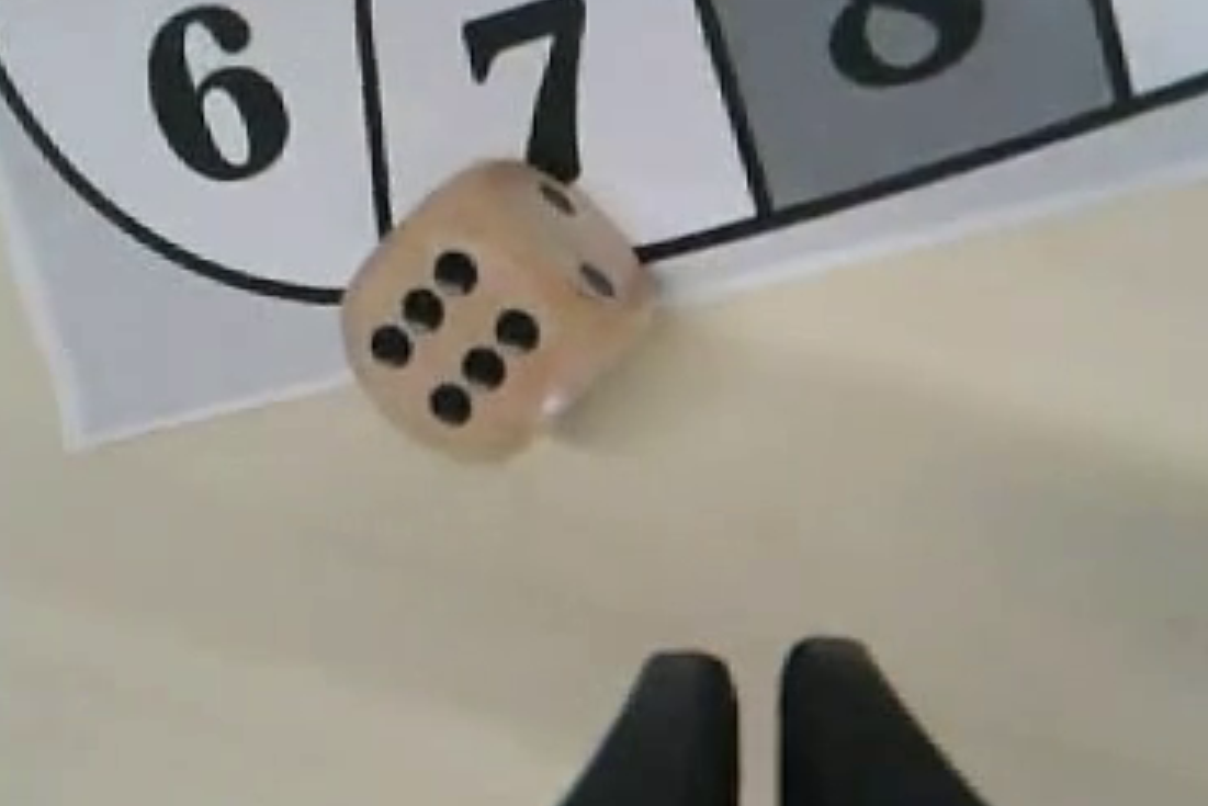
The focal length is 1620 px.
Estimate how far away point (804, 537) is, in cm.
21.8
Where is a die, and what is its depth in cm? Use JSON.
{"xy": [508, 291], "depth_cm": 18.7}
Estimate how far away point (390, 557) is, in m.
0.235
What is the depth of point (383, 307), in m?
0.192
